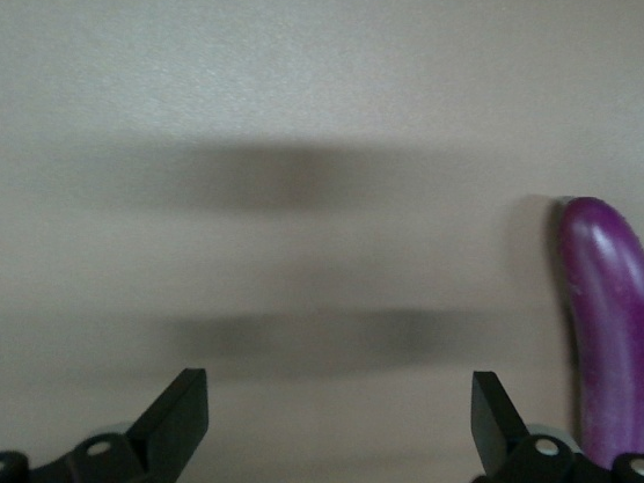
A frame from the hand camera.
For the tool tip to get to the long glossy purple eggplant, move it 0.121 meters to the right, 0.016 meters up and 0.037 meters forward.
